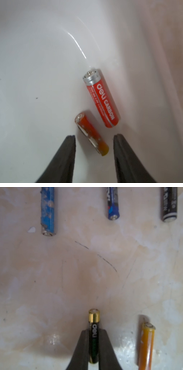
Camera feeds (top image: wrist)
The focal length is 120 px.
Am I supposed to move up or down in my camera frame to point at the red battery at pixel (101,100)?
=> up
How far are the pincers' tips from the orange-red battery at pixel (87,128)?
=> roughly 1.4 cm
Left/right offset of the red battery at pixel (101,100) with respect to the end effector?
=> 0.6 cm to the right
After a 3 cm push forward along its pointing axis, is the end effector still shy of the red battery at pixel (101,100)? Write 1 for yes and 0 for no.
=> 0
